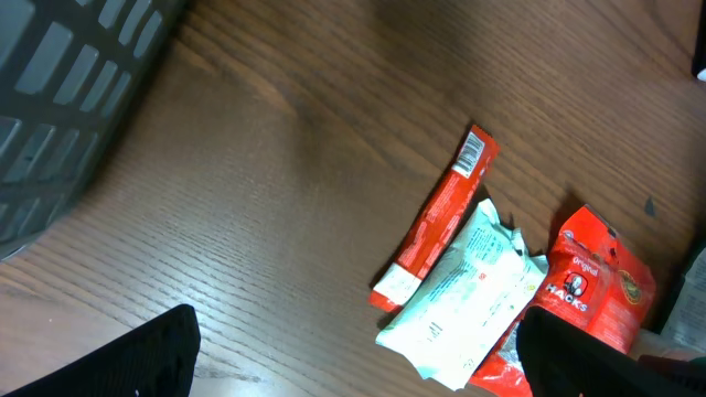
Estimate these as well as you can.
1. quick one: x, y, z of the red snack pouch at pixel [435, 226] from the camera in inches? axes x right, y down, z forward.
(2.3, 0.8, 10.6)
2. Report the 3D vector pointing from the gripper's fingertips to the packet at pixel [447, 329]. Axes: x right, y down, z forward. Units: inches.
(2.7, 2.4, 6.5)
